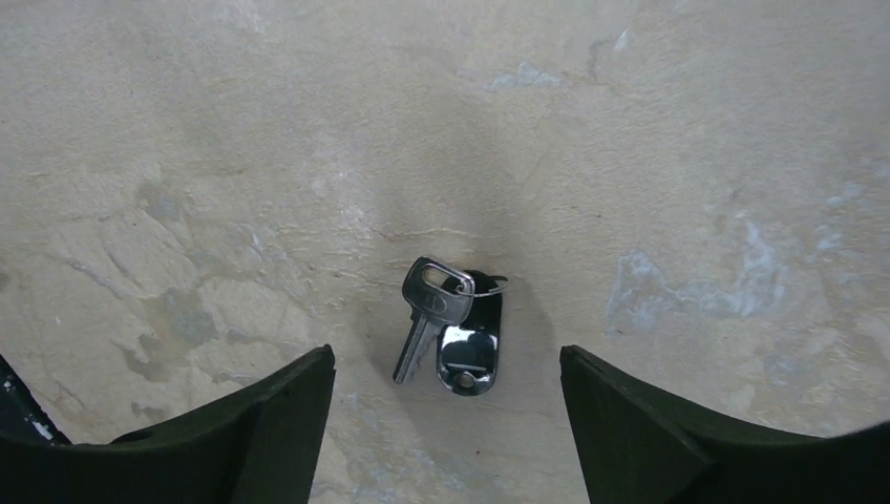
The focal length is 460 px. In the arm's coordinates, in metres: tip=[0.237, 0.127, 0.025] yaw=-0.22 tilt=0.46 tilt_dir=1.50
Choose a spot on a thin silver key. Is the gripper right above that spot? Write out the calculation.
Thin silver key: at (440, 307)
Going straight down, the gripper lands at: (450, 322)
Offset right in the image ≈ -0.003 m
Offset up in the image ≈ 0.005 m
Image right, in the arm's axes = (cos(yaw), sin(yaw)) = (cos(-0.22), sin(-0.22)) = (0.976, -0.218)
Image up, in the arm's axes = (-sin(yaw), cos(yaw)) = (0.218, 0.976)
Move = offset right × image right + offset up × image up = -0.003 × (0.976, -0.218) + 0.005 × (0.218, 0.976) = (-0.002, 0.006) m
New position = tip + move = (0.237, 0.127) + (-0.002, 0.006) = (0.235, 0.133) m
Distance to move = √((-0.002)² + 0.006²) = 0.006 m
Lined up (within 0.02 m)? 0.006 < 0.02, so yes
